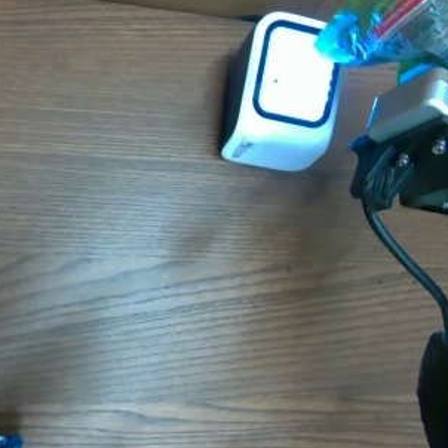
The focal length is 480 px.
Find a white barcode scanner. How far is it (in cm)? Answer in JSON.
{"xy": [282, 77], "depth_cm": 41.6}
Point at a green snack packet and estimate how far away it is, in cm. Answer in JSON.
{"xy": [411, 21], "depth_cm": 28.4}
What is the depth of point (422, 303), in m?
0.476
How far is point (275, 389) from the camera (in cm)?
42.6
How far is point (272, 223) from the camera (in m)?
0.463
